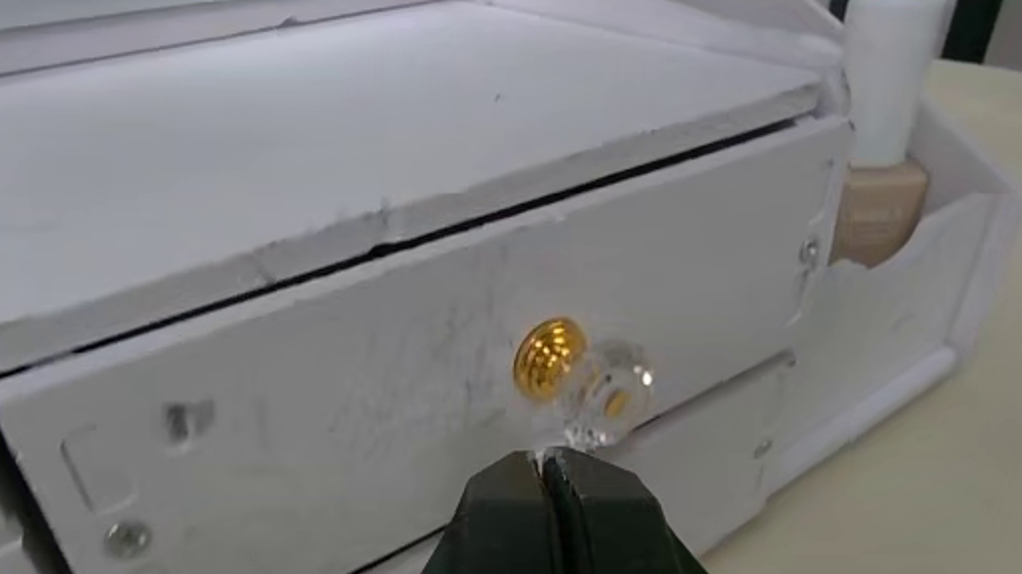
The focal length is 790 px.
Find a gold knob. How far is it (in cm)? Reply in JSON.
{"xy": [554, 345], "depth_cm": 12.8}
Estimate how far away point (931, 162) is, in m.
0.25
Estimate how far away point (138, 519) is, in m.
0.10
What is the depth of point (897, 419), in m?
0.25
